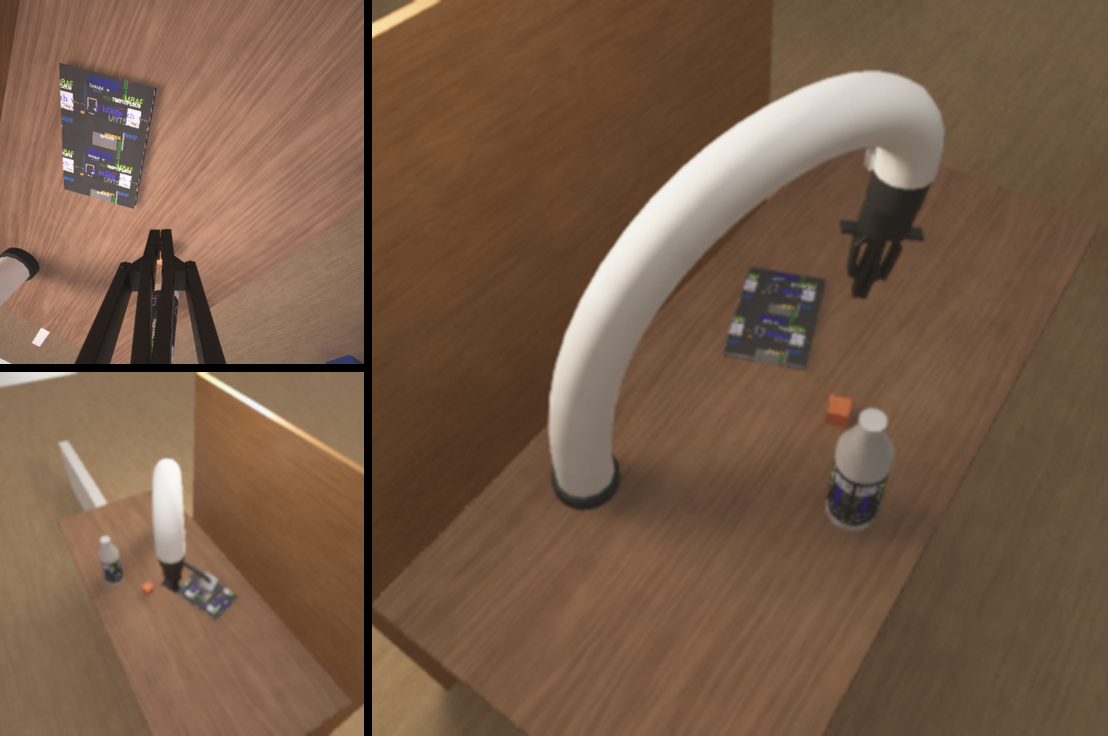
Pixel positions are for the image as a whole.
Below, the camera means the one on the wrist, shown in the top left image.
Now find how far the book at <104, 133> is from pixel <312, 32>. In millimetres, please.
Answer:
It comes to 267 millimetres.
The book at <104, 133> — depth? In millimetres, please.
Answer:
The depth is 232 millimetres.
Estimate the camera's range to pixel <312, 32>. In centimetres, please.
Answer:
I'd say 18.8 centimetres.
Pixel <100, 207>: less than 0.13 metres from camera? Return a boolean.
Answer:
false
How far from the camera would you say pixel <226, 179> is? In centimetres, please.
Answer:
Estimated at 25.8 centimetres.
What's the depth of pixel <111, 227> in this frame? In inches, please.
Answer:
12.3 inches.
